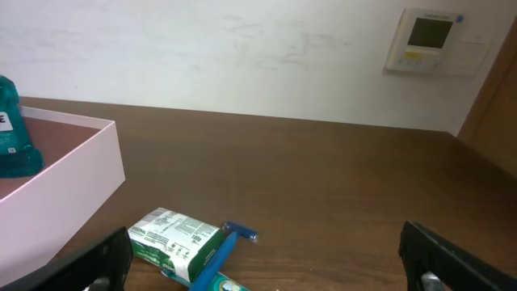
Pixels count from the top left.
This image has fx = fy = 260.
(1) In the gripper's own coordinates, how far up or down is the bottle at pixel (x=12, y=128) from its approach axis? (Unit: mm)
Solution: The gripper's vertical error to the bottle at pixel (x=12, y=128), expressed in its own frame, is 42 mm down.
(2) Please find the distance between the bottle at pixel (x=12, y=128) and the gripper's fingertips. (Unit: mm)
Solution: From the end effector fingertips to the bottle at pixel (x=12, y=128) it is 372 mm.
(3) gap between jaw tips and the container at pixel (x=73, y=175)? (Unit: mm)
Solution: The gap from the gripper tips to the container at pixel (x=73, y=175) is around 250 mm.
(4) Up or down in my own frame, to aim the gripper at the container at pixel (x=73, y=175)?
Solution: To aim directly at the container at pixel (x=73, y=175), the end effector must shift, in its own frame, down.
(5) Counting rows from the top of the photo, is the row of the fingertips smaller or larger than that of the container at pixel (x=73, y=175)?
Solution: The row number is larger for the fingertips.
